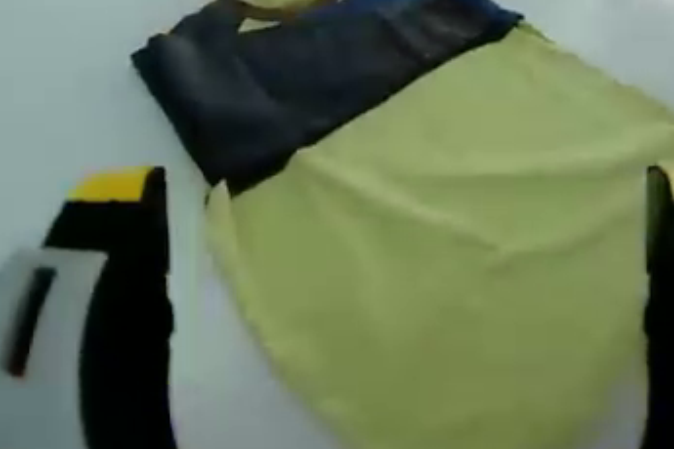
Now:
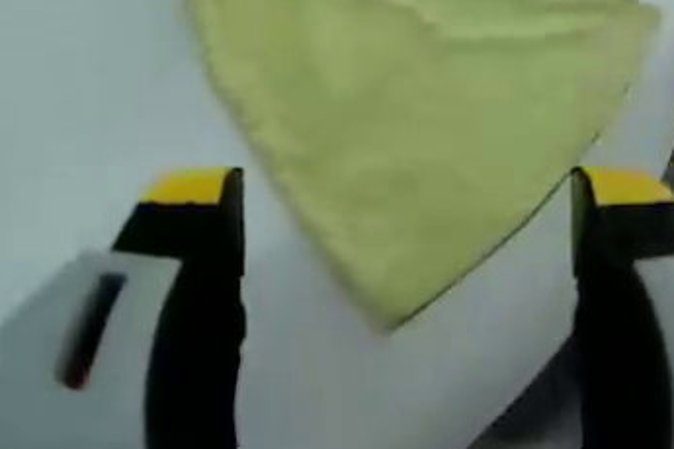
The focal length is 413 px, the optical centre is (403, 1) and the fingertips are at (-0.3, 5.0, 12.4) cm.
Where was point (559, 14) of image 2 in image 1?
[618, 183]
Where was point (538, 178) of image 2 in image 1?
[602, 387]
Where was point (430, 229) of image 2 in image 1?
out of view
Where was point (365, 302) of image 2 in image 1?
out of view
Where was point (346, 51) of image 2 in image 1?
[396, 302]
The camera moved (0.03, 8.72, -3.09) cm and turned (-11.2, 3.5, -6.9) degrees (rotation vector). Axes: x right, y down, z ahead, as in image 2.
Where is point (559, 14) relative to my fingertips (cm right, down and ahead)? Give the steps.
Same point in image 1: (618, 183)
Lens distortion: too large to triangulate
Estimated depth ~ 30.7 cm
Right of the camera ~ 12.2 cm
Down from the camera ~ 1.1 cm
Offset = (right, down, depth) - fingertips = (12.2, 1.1, 30.7) - (-0.3, 5.0, 12.4) = (12.5, -3.9, 18.3) cm
Between the fingers? no
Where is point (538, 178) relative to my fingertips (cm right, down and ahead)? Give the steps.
Same point in image 1: (602, 387)
Lens distortion: too large to triangulate
Estimated depth ~ 19.6 cm
Right of the camera ~ 7.1 cm
Down from the camera ~ 9.4 cm
Offset = (right, down, depth) - fingertips = (7.1, 9.4, 19.6) - (-0.3, 5.0, 12.4) = (7.4, 4.4, 7.2) cm
Between the fingers? no
